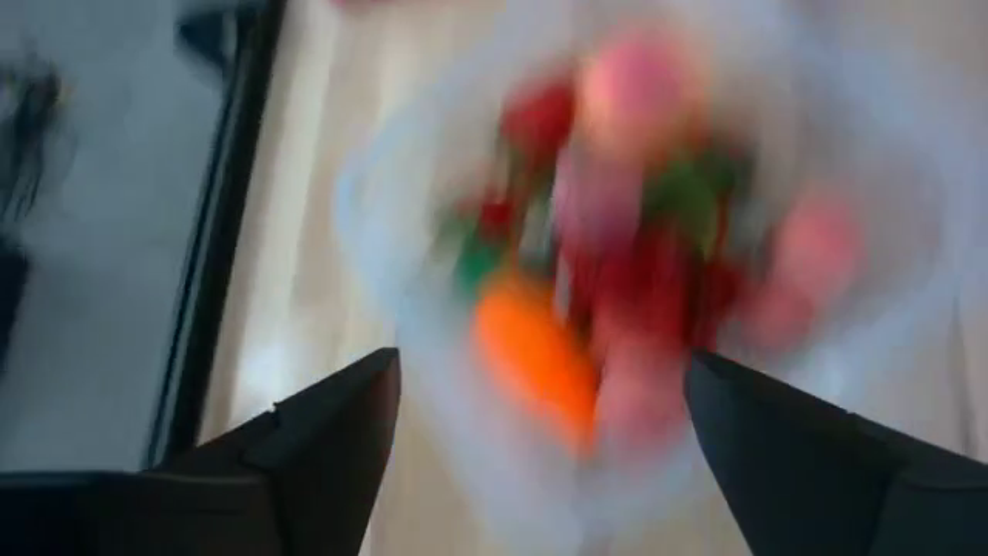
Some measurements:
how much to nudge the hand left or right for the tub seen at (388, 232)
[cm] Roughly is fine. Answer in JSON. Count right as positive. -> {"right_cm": -8}
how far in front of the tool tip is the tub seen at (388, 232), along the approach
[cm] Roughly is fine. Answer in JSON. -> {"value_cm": 19}
